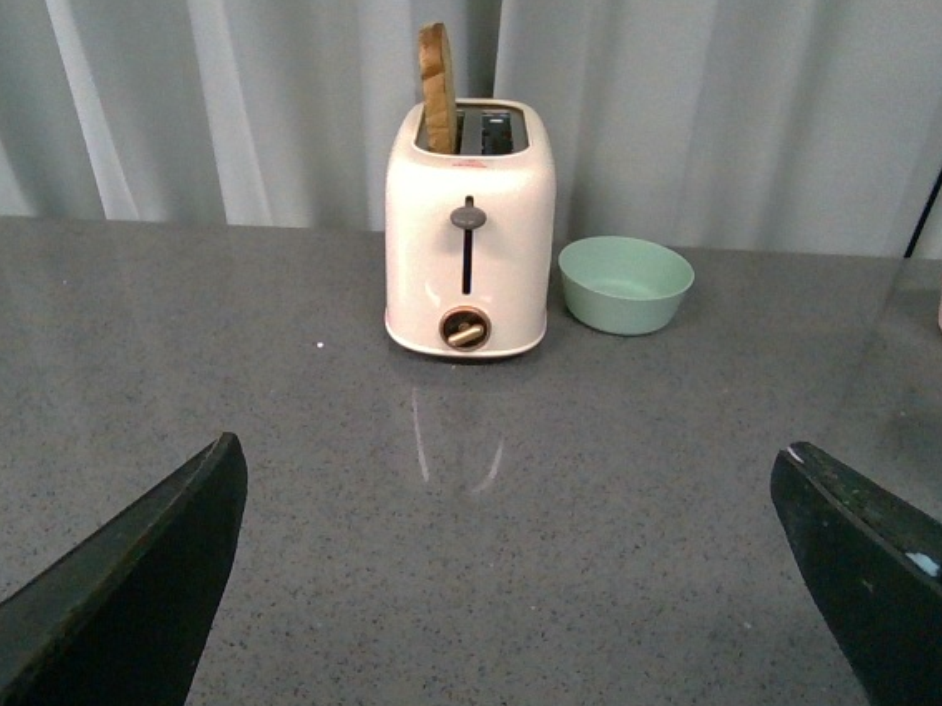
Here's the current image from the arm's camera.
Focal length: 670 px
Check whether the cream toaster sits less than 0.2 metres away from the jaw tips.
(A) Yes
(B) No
B
